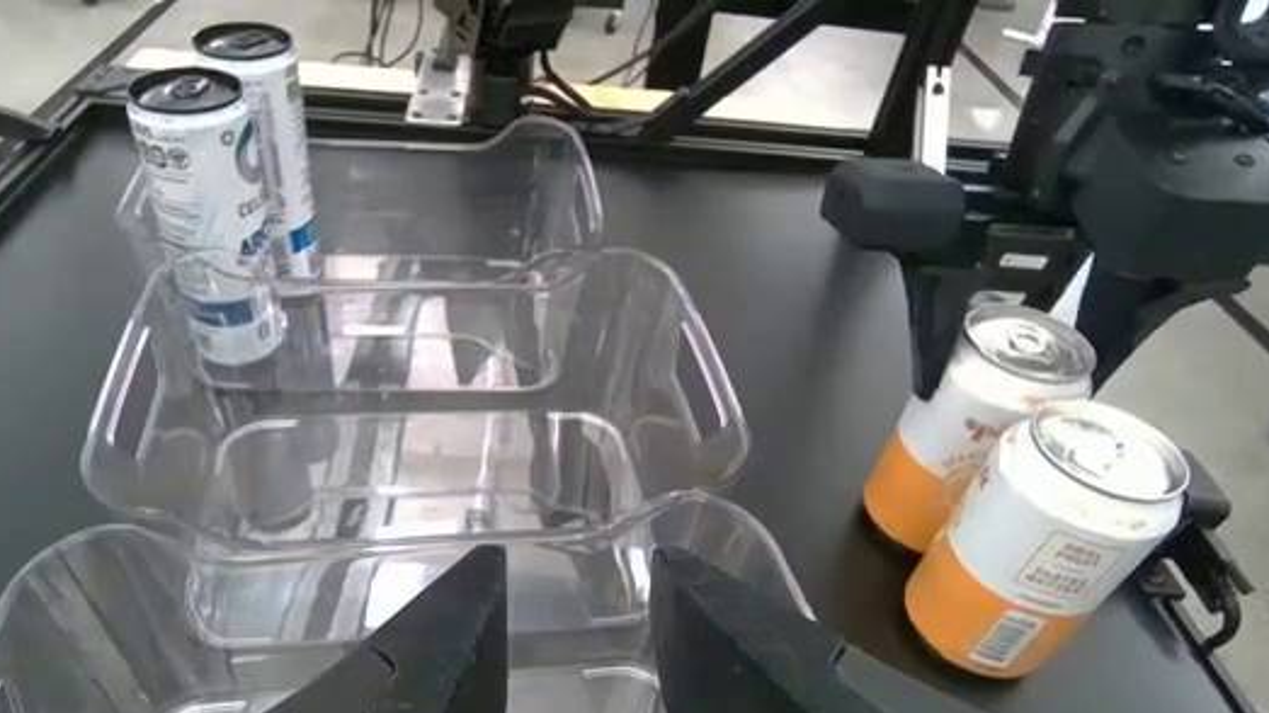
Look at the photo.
the orange can @ [1073, 500] - width - 2.6 in
the orange can @ [1073, 500] length - 5.0 in
